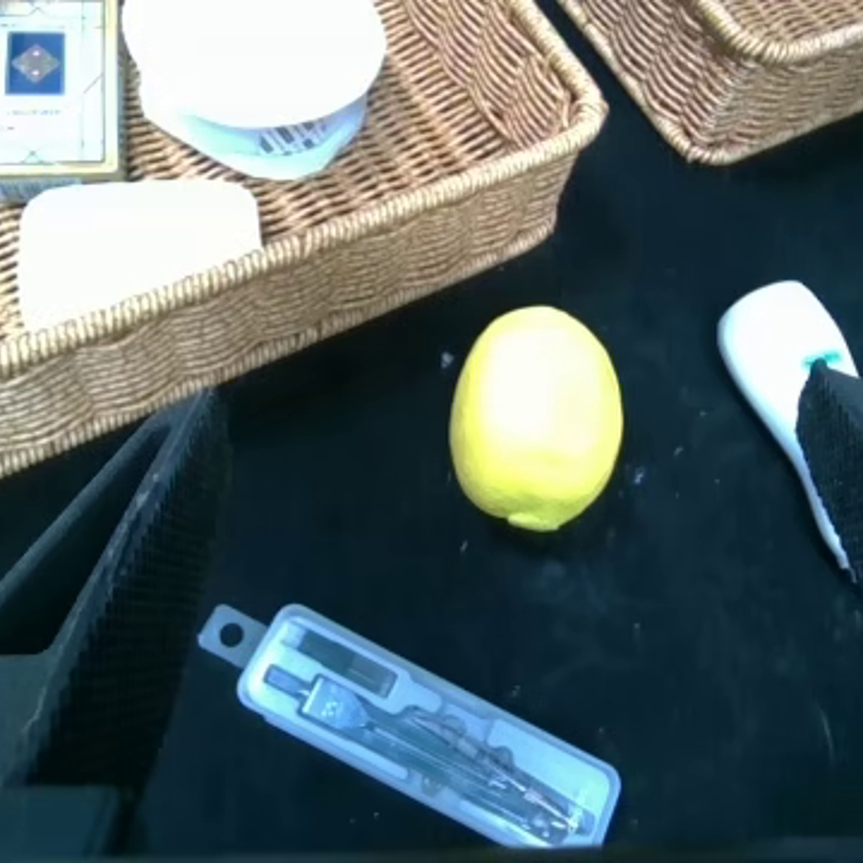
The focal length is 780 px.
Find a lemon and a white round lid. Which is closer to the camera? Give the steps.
Lemon: pixel (538, 418), depth ≈ 25.4 cm
White round lid: pixel (260, 63), depth ≈ 31.1 cm
Compare the depths: 25.4 < 31.1
Closer to the camera: lemon
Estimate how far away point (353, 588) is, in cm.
27.6
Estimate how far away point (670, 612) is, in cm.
29.1
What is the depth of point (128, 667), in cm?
8.5
